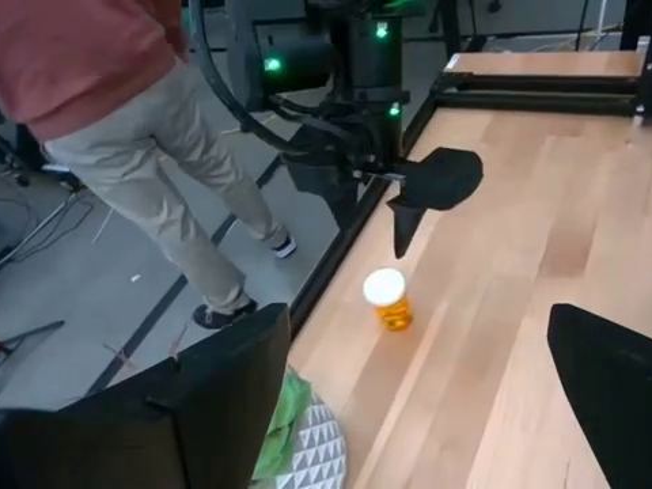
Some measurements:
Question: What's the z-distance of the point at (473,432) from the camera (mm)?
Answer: The depth is 399 millimeters.

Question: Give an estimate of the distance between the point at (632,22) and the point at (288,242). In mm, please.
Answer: Estimated: 1423 millimeters.

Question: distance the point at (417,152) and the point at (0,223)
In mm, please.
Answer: 3206 millimeters or so.

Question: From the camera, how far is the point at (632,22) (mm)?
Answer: It's about 772 millimeters away.

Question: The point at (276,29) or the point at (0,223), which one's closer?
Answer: The point at (276,29), by the look of it.

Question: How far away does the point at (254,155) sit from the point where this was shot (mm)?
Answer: Estimated at 2591 millimeters.

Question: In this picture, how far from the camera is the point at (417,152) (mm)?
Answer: Somewhere near 696 millimeters.

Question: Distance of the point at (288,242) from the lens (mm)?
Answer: It's 1922 millimeters away.

